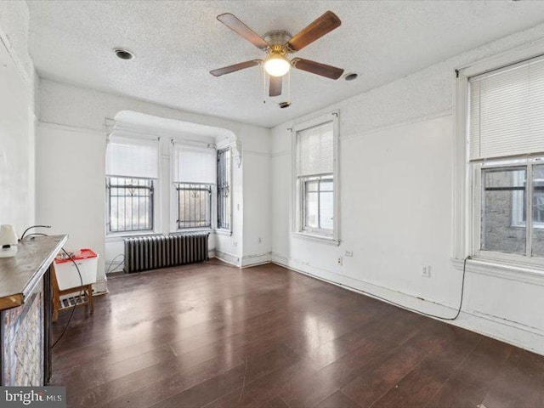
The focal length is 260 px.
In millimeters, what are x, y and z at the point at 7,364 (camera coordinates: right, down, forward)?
(-951, 575, 939)

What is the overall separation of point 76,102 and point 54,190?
3.93 ft

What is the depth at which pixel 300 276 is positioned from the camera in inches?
174

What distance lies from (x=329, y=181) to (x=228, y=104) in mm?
2001

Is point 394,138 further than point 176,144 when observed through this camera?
No

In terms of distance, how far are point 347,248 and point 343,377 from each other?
211cm

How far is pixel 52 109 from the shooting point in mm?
3297

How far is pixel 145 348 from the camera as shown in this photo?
229 centimetres

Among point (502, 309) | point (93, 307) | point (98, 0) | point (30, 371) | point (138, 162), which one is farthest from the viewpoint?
point (138, 162)

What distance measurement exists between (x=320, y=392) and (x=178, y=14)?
3056 millimetres

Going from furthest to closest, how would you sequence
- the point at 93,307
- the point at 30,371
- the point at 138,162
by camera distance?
the point at 138,162 → the point at 93,307 → the point at 30,371

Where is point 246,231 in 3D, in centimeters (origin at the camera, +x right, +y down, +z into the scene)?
(-49, 54, 507)

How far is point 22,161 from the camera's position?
79.5 inches

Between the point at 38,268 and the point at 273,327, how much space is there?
213 centimetres

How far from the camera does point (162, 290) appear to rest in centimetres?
374

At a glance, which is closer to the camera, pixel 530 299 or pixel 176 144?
pixel 530 299

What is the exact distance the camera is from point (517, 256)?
244 cm

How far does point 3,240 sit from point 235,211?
13.2ft

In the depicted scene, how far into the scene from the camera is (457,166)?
2709 mm

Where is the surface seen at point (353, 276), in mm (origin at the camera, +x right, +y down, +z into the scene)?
(1169, 1047, 3766)

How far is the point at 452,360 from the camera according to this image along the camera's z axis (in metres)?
2.13

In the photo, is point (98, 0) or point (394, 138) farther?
point (394, 138)

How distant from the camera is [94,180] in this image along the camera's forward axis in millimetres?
3580
